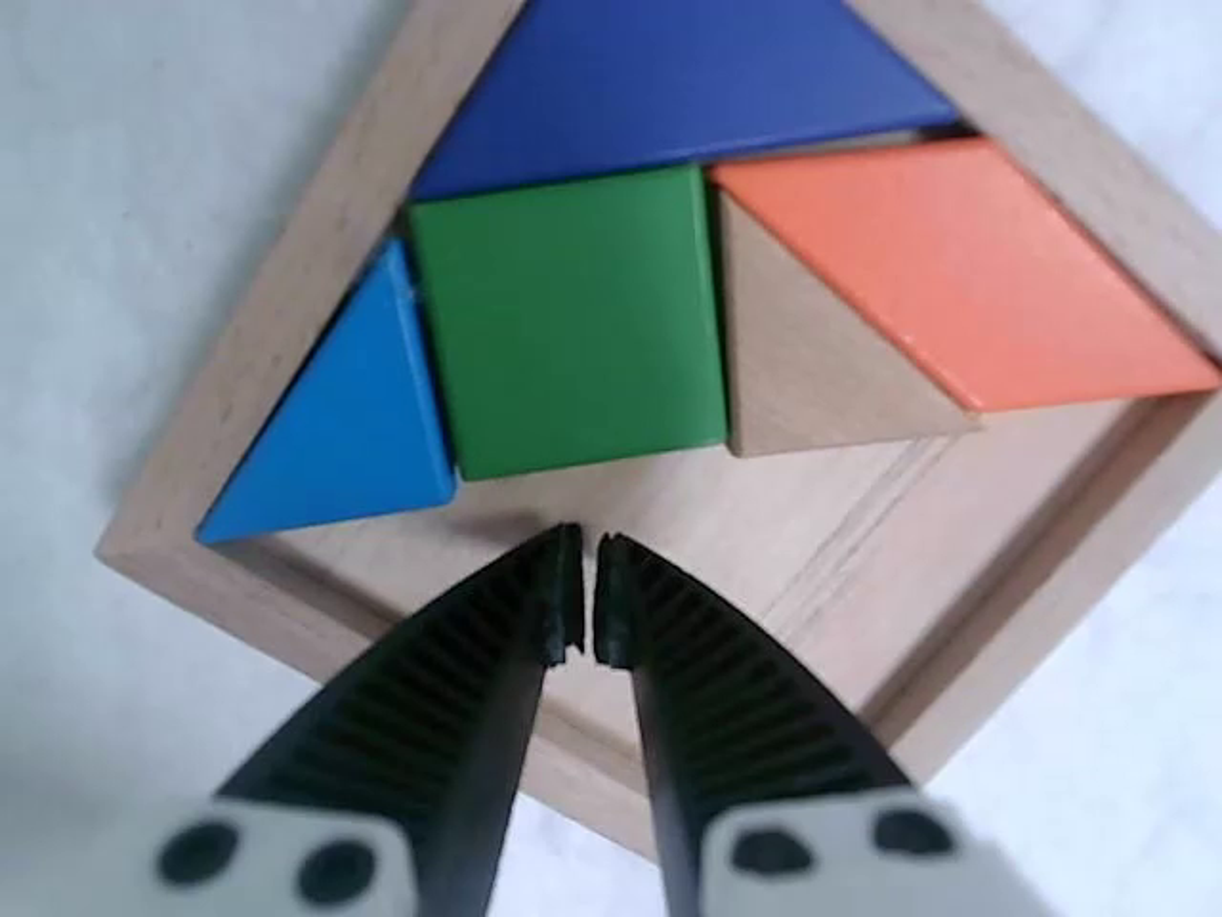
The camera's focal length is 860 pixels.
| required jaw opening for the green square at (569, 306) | 3.6 centimeters |
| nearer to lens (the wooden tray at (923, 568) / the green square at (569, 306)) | The green square |
